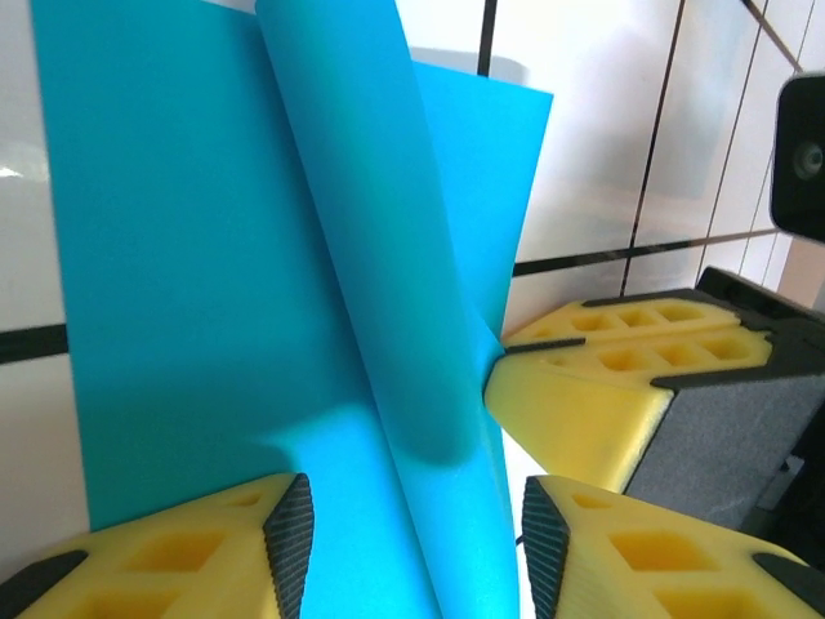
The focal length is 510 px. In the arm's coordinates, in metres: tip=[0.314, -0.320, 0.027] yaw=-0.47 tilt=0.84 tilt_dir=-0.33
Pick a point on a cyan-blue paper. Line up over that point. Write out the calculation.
Cyan-blue paper: pixel (222, 377)
Where the gripper would land: (360, 462)
Offset right in the image ≈ -0.025 m
Offset up in the image ≈ 0.028 m
Image right, in the arm's axes = (cos(yaw), sin(yaw)) = (cos(-0.47), sin(-0.47)) = (0.892, -0.453)
Image up, in the arm's axes = (-sin(yaw), cos(yaw)) = (0.453, 0.892)
Move = offset right · image right + offset up · image up = -0.025 · (0.892, -0.453) + 0.028 · (0.453, 0.892) = (-0.010, 0.036) m
Goal = tip + move = (0.314, -0.320) + (-0.010, 0.036) = (0.304, -0.284) m
Length of the move = √((-0.010)² + 0.036²) = 0.037 m
Lined up before the move (within 0.02 m)? 0.037 ≥ 0.02, so no
